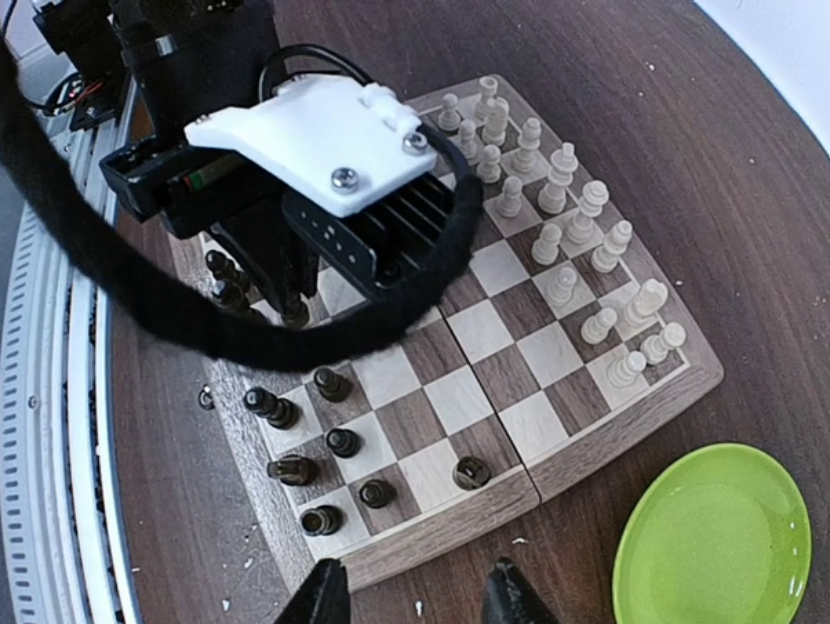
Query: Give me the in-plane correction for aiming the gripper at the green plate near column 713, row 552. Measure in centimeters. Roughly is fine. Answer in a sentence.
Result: Adjust 19 cm to the right and 13 cm down.
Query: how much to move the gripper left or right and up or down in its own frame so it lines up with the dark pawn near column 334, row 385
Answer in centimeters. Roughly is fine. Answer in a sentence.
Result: Aligning the claw with the dark pawn near column 334, row 385 in the gripper frame takes 4 cm to the left and 4 cm down.
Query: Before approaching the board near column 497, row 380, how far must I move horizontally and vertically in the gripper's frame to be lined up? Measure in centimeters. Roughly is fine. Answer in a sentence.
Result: To line the gripper up with the board near column 497, row 380 in its own frame, it should move 5 cm to the right and 4 cm down.
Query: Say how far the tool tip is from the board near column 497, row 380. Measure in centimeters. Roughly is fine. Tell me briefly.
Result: Roughly 17 cm.
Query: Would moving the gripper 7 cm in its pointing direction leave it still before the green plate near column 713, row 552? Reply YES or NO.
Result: YES
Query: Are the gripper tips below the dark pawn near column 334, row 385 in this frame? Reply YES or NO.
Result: YES.
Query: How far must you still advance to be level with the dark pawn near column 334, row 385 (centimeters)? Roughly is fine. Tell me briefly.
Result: About 15 cm, forward only.
